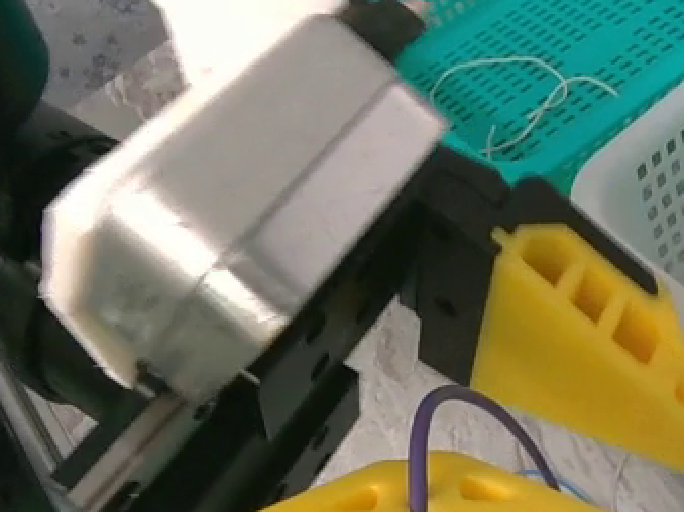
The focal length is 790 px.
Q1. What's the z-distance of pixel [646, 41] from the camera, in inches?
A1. 20.8 inches

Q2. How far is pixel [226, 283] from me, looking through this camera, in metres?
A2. 0.091 metres

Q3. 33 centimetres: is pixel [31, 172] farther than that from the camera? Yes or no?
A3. No

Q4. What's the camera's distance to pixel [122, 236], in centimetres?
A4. 9.2 centimetres

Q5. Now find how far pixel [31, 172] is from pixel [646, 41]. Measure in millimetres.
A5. 467 millimetres

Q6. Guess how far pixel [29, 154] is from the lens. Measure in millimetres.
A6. 179 millimetres

